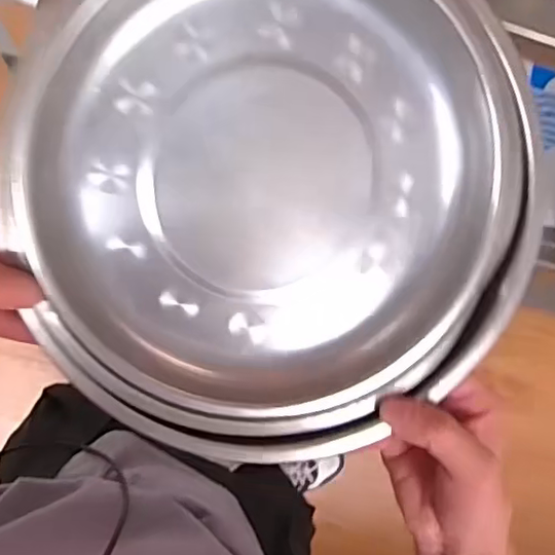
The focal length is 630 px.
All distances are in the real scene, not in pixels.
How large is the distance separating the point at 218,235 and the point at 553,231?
71.9cm

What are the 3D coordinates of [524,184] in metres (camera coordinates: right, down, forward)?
(0.123, -0.046, 0.329)

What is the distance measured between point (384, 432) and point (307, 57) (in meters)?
0.20

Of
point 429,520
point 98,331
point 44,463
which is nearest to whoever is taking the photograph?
point 98,331

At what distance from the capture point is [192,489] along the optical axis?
453 mm

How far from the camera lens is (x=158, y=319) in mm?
331

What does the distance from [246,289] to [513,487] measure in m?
1.44

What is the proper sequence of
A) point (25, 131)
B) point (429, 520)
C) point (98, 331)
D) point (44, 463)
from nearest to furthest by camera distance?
1. point (25, 131)
2. point (98, 331)
3. point (429, 520)
4. point (44, 463)

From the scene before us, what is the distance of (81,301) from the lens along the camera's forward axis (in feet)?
1.01

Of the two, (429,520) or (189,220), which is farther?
(429,520)

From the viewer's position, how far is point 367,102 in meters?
0.33

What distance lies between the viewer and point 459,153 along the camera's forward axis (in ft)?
1.07

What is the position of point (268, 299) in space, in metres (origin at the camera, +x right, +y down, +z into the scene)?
(-0.005, 0.012, 0.345)

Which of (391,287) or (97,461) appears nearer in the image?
(391,287)

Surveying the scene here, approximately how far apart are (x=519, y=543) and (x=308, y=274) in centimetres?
143.8

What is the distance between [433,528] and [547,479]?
133.4cm

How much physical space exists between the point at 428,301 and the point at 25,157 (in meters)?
0.21

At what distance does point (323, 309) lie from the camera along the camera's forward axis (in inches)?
13.66

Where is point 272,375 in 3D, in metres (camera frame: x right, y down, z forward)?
(-0.003, 0.054, 0.344)

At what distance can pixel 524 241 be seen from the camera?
1.099 feet

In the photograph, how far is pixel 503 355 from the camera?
153.7 centimetres

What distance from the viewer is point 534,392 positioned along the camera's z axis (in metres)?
1.54

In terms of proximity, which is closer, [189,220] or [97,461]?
[189,220]
